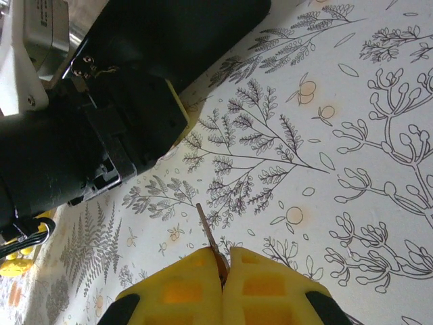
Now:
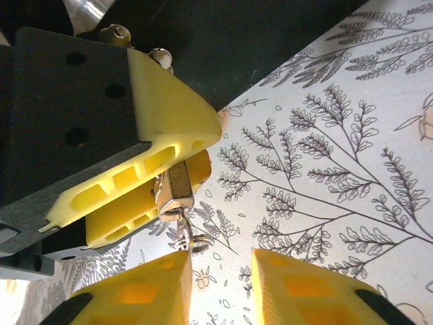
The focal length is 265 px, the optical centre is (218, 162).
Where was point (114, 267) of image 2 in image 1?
[108, 247]
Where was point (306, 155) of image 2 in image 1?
[238, 128]
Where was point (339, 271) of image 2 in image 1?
[258, 199]
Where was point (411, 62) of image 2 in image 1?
[293, 58]
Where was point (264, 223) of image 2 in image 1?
[213, 181]
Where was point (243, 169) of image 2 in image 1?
[199, 147]
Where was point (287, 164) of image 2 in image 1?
[227, 137]
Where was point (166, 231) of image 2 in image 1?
[148, 207]
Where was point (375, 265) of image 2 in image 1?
[277, 189]
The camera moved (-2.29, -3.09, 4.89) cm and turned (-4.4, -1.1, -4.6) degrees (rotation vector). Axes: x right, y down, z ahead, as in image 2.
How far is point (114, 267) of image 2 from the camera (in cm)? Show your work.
In image 1: (108, 247)
Lens distortion: small
Without the rotation = (108, 247) rotated by (4.4, 1.1, 4.6) degrees = (111, 216)
Shift in y = 216 − 267 = -51 px
Pixels from centre = 216 − 162 = 54 px
Depth = (focal length × move down − pixels from centre × move ahead) / shift = (265 × (-3.09) − 54 × 4.89) / (-51) = (-818.85 − 264.06) / (-51) = -1082.91 / (-51) = 21.2 cm
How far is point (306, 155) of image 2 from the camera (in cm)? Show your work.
In image 1: (238, 128)
Lens distortion: small
Without the rotation = (238, 128) rotated by (4.4, 1.1, 4.6) degrees = (247, 109)
Shift in x = 247 − 306 = -59 px
Pixels from centre = 247 − 218 = 29 px
Depth = (focal length × move right − pixels from centre × move ahead) / shift = (265 × (-2.29) − 29 × 4.89) / (-59) = (-606.85 − 141.81) / (-59) = -748.66 / (-59) = 12.7 cm
